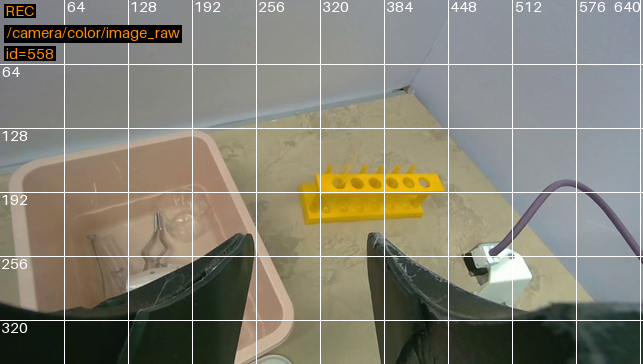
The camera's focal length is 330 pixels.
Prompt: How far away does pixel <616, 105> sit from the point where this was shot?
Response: Roughly 53.6 cm.

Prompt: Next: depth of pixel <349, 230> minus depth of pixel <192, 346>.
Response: Close to 49.8 cm.

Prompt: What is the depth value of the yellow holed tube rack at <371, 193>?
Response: Looks like 52.1 cm.

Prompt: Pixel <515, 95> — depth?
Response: 67.0 cm.

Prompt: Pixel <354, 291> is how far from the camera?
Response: I'd estimate 51.5 cm.

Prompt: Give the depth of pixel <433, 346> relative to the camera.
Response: Roughly 6.1 cm from the viewpoint.

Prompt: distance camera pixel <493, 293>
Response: It's 32.5 cm away.

